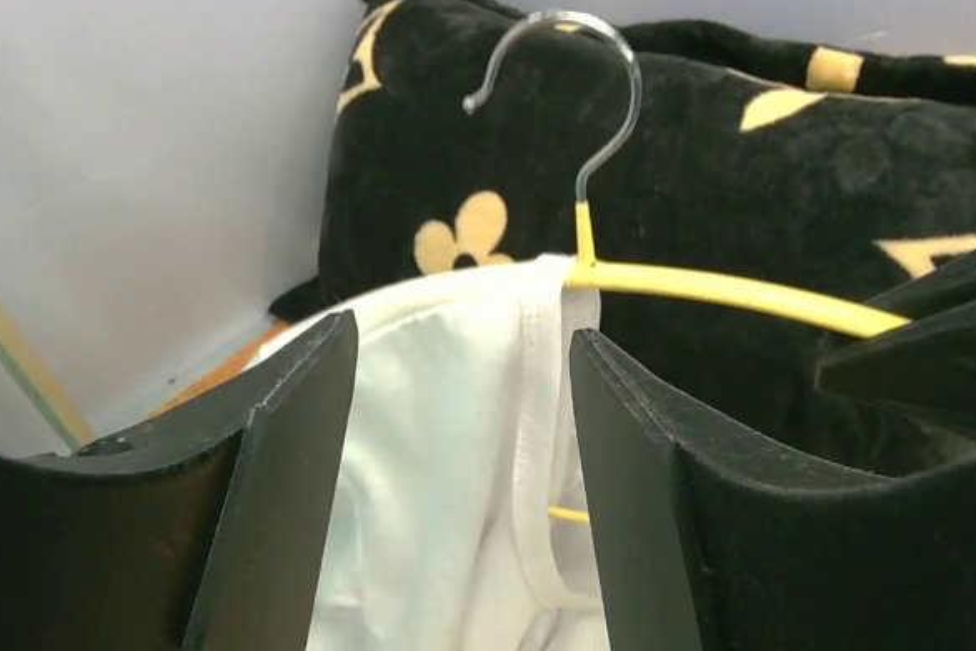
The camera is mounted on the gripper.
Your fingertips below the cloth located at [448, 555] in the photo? No
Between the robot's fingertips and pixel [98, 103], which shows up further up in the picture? Pixel [98, 103]
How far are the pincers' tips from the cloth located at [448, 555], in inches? Approx. 6.4 in
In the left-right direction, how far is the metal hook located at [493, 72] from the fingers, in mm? Right by 15 mm
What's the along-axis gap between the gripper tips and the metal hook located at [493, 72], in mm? Approx. 358 mm
